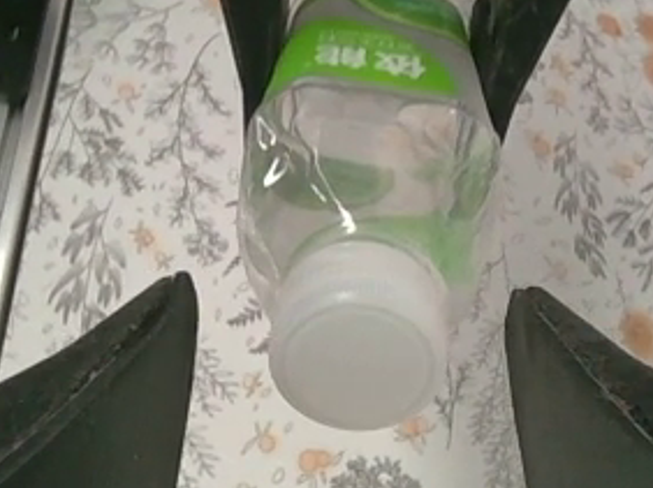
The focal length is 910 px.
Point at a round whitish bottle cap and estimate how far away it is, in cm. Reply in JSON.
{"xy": [360, 343], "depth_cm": 16.1}
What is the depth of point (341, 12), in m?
0.238
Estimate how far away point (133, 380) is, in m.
0.109
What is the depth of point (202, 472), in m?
0.459
